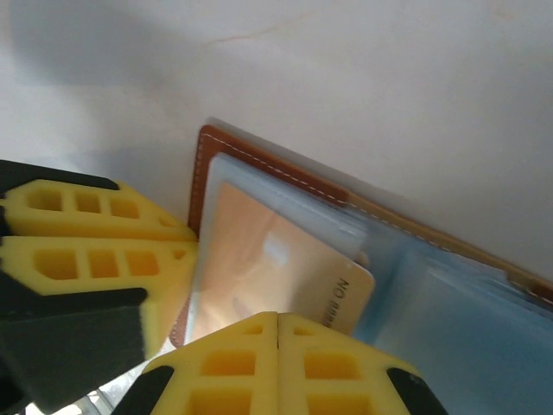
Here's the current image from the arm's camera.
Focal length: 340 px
> Distance of pixel column 493, row 281 from camera < 0.041 meters?
[1] No
[2] Yes
[1]
> Between pixel column 276, row 68 and pixel column 378, row 47, what's the distance?
[1] 0.103 meters
[2] 0.045 meters
[3] 0.068 meters
[4] 0.029 meters
[4]
> Now find how far pixel column 493, row 281 is from pixel column 385, row 280.
[1] 0.176 meters
[2] 0.023 meters
[3] 0.090 meters
[4] 0.046 meters
[2]
> Which one is closer to the lens, pixel column 378, row 47 or pixel column 196, row 316, in this image?
[1] pixel column 378, row 47
[2] pixel column 196, row 316
[1]
> Pixel column 252, row 252 or pixel column 22, row 276, farther from camera?
[1] pixel column 252, row 252
[2] pixel column 22, row 276
[1]
> I want to know how far pixel column 276, row 68 is from the camera.
[1] 0.050 meters
[2] 0.095 meters
[2]
> Give me the range from the camera to pixel column 385, row 280.
[1] 0.049 meters
[2] 0.147 meters
[3] 0.028 meters
[4] 0.085 meters
[4]
